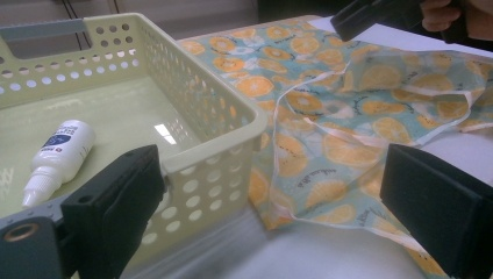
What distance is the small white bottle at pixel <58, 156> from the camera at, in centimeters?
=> 19.4 cm
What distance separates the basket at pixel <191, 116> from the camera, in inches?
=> 10.2 in
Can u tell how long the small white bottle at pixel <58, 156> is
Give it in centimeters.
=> 8.1 cm
